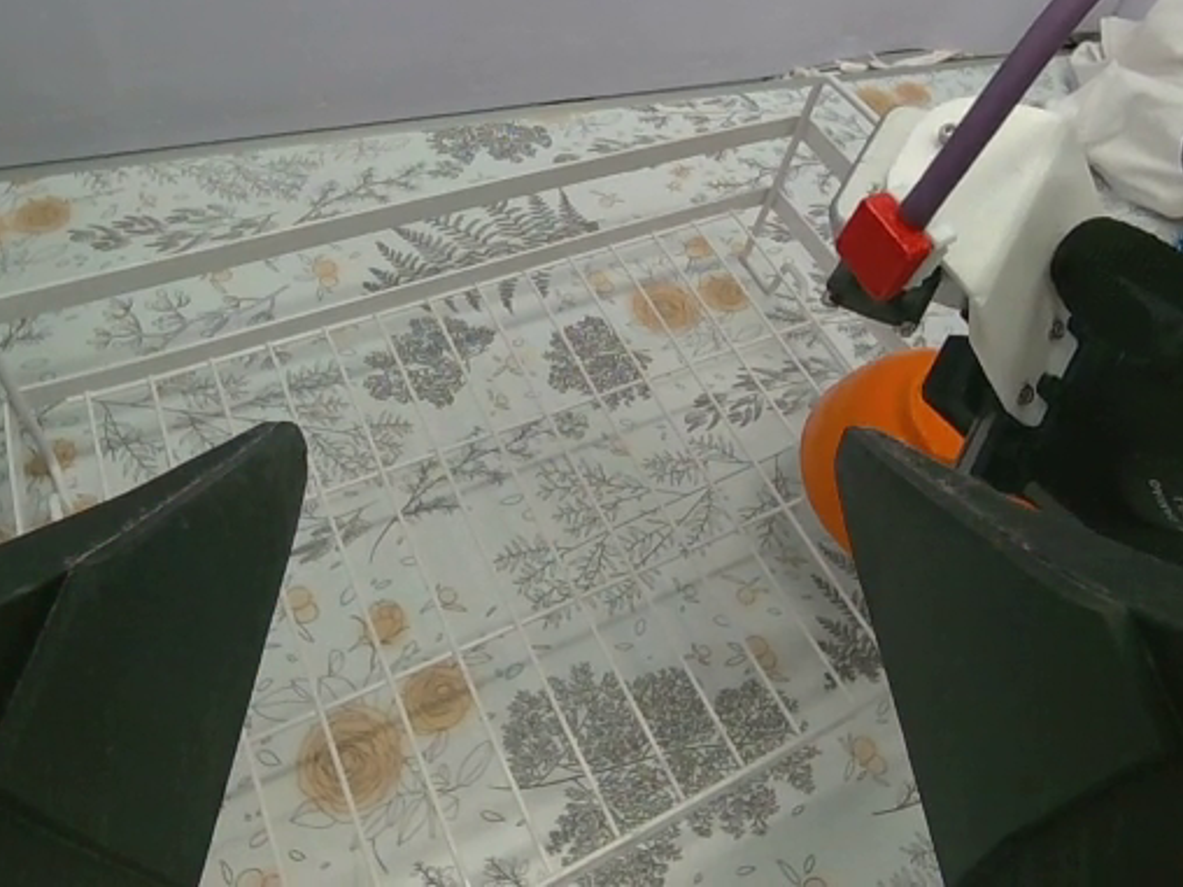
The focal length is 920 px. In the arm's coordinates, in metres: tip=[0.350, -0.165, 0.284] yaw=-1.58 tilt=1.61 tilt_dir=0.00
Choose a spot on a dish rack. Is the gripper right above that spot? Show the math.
Dish rack: pixel (574, 501)
Spot straight below the gripper: (460, 845)
Gap right in the picture: about 0.040 m
Gap up in the picture: about 0.150 m
Picture right, in the arm's axes = (cos(yaw), sin(yaw)) = (cos(-1.58), sin(-1.58)) = (-0.009, -1.000)
Picture up, in the arm's axes = (-sin(yaw), cos(yaw)) = (1.000, -0.009)
Move = gap right * picture right + gap up * picture up = 0.040 * (-0.009, -1.000) + 0.150 * (1.000, -0.009) = (0.150, -0.041) m
Target = tip + move = (0.350, -0.165) + (0.150, -0.041) = (0.500, -0.206) m
Distance to move = sqrt(0.150^2 + (-0.041)^2) = 0.156 m
Lined up (within 0.02 m)? 0.156 >= 0.02, so no
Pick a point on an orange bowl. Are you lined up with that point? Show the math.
Orange bowl: pixel (879, 396)
Spot straight below the gripper: (460, 845)
Gap right in the picture: about 0.158 m
Gap up in the picture: about 0.158 m
Picture right, in the arm's axes = (cos(yaw), sin(yaw)) = (cos(-1.58), sin(-1.58)) = (-0.009, -1.000)
Picture up, in the arm's axes = (-sin(yaw), cos(yaw)) = (1.000, -0.009)
Move = gap right * picture right + gap up * picture up = 0.158 * (-0.009, -1.000) + 0.158 * (1.000, -0.009) = (0.157, -0.159) m
Target = tip + move = (0.350, -0.165) + (0.157, -0.159) = (0.507, -0.324) m
Distance to move = sqrt(0.157^2 + (-0.159)^2) = 0.223 m
Lined up (within 0.02 m)? 0.223 >= 0.02, so no
